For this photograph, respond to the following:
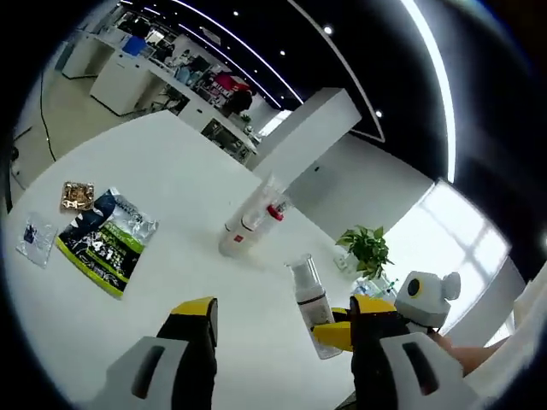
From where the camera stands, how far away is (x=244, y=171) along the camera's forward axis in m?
0.990

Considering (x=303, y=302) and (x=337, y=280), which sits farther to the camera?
(x=337, y=280)

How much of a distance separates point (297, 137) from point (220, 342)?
2791mm

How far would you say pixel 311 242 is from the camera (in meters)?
1.011

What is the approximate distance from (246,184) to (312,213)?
254.2 centimetres

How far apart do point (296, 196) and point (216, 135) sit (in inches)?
78.86

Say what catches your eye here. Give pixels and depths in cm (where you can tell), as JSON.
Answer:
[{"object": "clear sachet", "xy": [33, 234]}, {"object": "small brown packet", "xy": [76, 196]}, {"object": "table", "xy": [171, 196], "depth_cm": 33.6}]

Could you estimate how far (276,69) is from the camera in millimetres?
3570

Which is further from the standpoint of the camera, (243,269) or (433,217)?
(433,217)

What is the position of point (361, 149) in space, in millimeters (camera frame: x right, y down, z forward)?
(1595, -1340, 3215)

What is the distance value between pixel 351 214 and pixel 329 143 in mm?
1252

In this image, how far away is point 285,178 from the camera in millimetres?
2981

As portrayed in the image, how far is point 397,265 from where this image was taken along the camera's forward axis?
2.031 metres

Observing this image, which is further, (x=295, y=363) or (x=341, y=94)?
(x=341, y=94)

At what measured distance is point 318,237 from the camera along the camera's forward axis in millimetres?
1244

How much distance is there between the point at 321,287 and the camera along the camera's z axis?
6.07 inches

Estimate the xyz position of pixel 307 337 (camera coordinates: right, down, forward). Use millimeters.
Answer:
(57, 272, 337)

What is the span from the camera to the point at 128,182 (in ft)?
0.808
